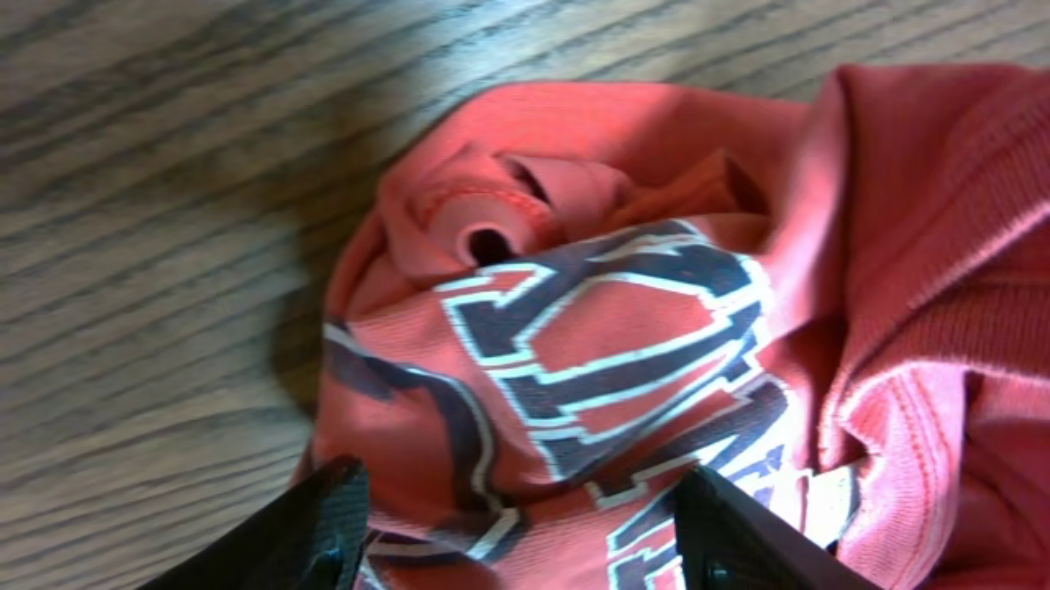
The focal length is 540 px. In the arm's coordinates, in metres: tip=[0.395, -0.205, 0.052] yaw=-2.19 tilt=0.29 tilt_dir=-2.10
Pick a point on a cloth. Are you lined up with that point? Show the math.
Cloth: pixel (676, 277)
Spot straight below the gripper: (521, 484)
Offset right in the image ≈ 0.025 m
Offset up in the image ≈ 0.037 m
Image right, in the arm's axes = (cos(yaw), sin(yaw)) = (cos(-2.19), sin(-2.19)) = (-0.580, -0.814)
Image up, in the arm's axes = (-sin(yaw), cos(yaw)) = (0.814, -0.580)
Move = offset right × image right + offset up × image up = 0.025 × (-0.580, -0.814) + 0.037 × (0.814, -0.580) = (0.016, -0.042) m
New position = tip + move = (0.395, -0.205) + (0.016, -0.042) = (0.411, -0.247) m
Distance to move = √(0.016² + (-0.042)²) = 0.045 m
Lined up (within 0.02 m)? 0.045 ≥ 0.02, so no
